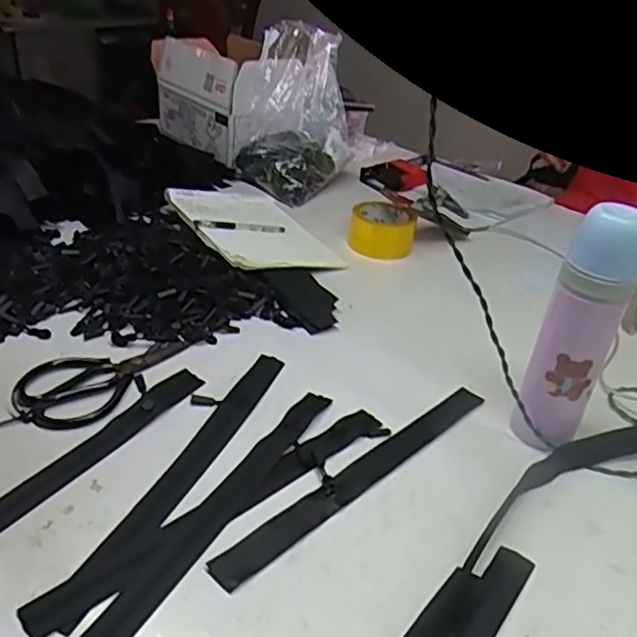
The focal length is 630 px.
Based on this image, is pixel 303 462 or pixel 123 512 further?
pixel 303 462

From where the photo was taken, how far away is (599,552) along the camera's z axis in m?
0.532

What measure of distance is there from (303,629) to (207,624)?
0.068 meters

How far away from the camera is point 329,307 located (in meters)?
0.808

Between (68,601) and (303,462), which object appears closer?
(68,601)

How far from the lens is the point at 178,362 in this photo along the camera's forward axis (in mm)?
689

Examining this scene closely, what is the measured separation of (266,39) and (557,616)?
104.2 cm

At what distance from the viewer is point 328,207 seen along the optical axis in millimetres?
1134

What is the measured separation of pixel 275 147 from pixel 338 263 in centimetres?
30.8

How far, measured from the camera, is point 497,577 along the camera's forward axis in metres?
0.499

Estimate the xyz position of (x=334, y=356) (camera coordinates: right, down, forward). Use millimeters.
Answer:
(18, 44, 732)

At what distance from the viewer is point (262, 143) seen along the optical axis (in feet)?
3.789

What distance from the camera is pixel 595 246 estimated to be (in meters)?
0.538

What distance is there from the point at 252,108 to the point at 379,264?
1.363ft

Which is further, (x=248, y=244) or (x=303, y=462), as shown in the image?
(x=248, y=244)

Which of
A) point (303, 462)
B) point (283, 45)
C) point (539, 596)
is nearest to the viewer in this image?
point (539, 596)

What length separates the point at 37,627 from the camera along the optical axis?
0.429 metres

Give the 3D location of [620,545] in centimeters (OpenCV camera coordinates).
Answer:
(25.9, 19.4, 53.8)

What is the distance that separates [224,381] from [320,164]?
0.575m

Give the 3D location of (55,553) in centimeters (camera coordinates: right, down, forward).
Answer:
(-20.2, 18.0, 48.3)

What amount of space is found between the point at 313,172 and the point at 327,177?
57 millimetres

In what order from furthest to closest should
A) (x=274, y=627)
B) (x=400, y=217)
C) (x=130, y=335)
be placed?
(x=400, y=217)
(x=130, y=335)
(x=274, y=627)

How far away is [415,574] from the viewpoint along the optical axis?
0.491 m
